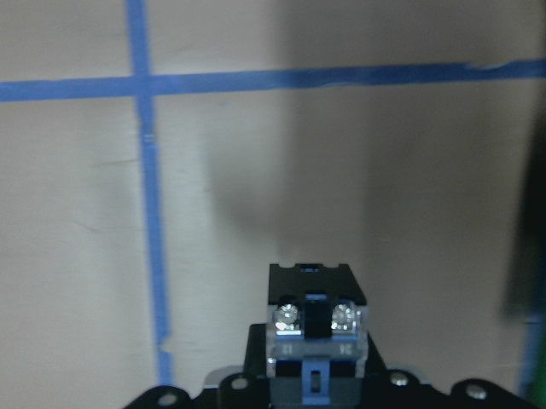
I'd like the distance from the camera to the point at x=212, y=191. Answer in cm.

22.7 cm

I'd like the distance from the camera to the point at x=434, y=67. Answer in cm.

21.8 cm

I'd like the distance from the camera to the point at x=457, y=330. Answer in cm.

25.7 cm

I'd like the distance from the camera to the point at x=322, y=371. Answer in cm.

11.5 cm

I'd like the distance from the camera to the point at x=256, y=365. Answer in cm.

12.0 cm

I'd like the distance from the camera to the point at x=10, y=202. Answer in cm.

22.1 cm

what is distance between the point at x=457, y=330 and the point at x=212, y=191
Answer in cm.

18.1 cm

